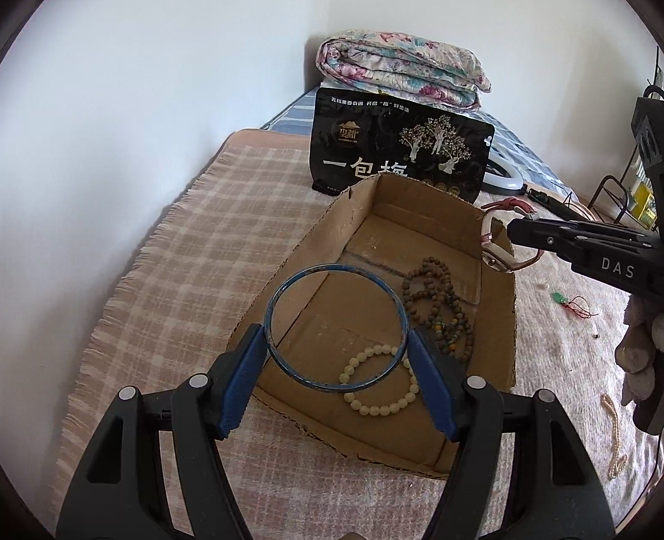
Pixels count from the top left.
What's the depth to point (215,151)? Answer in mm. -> Depth: 414 millimetres.
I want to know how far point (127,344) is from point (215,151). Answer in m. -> Best guess: 0.370 metres.
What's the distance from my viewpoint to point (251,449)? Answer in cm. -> It's 15.1 centimetres away.
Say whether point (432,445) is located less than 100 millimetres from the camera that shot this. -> no
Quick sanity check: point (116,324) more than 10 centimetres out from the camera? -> yes
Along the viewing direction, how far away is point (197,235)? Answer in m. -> Depth: 0.282 metres.
